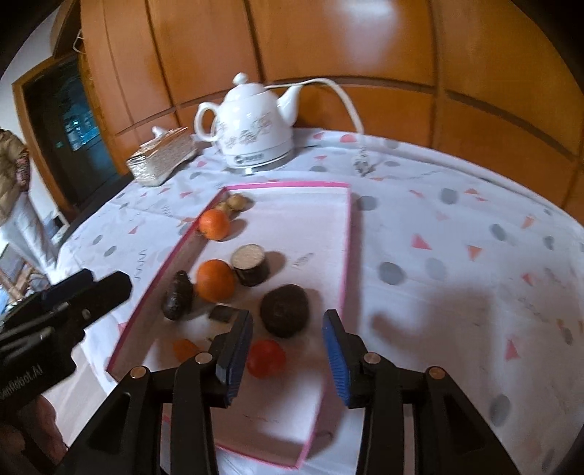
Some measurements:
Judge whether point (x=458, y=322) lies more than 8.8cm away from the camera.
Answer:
Yes.
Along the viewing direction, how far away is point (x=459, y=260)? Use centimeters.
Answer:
20.7cm.
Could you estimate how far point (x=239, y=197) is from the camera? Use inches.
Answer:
12.1in.
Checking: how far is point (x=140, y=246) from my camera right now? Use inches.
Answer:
12.4in.
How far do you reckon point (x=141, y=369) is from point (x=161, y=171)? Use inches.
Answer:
21.8in.
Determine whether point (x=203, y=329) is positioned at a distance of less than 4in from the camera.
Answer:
No.
